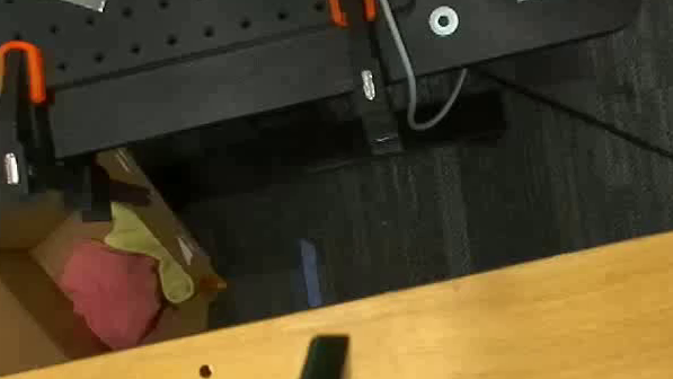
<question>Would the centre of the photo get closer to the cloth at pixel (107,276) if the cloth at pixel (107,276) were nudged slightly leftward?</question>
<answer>No</answer>
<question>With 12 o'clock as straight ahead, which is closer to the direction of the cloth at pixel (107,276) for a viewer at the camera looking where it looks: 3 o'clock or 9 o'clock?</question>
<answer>9 o'clock</answer>
